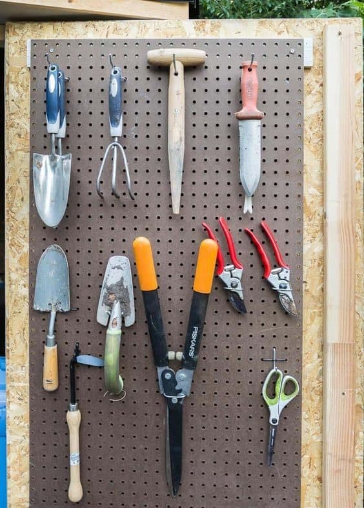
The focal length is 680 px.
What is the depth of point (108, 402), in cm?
152.2
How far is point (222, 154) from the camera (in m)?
1.493
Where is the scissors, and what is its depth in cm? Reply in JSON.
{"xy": [277, 402], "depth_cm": 148.5}
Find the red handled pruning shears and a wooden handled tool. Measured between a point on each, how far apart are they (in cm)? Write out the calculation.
Red handled pruning shears: pixel (229, 269), depth ≈ 147.2 cm
Wooden handled tool: pixel (176, 110), depth ≈ 145.5 cm
Gap in the image plane ≈ 36.1 cm
Depth gap = 147.2 - 145.5 = 1.7 cm
Distance = √(gap in the image plane² + depth gap²) = √(36.1² + 1.7²) = 36.1 cm
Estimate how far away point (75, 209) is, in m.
1.513
